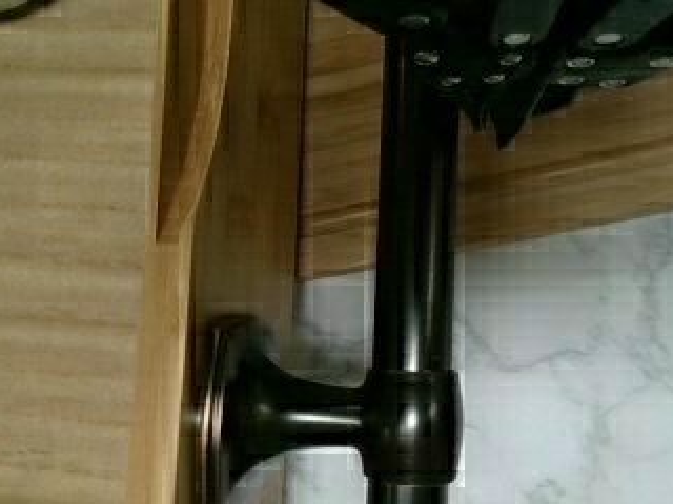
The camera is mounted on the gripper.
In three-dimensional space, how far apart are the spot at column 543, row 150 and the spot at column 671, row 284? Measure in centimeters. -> My estimate is 7.0 centimeters.
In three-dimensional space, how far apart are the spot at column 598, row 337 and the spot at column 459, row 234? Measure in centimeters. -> My estimate is 6.6 centimeters.
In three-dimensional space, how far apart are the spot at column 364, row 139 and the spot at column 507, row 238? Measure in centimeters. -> My estimate is 6.8 centimeters.
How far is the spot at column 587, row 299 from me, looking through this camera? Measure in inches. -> Estimated at 9.8 inches.
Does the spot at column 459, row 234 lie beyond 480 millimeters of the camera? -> No
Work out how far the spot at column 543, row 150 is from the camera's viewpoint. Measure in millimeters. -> 246 millimeters.
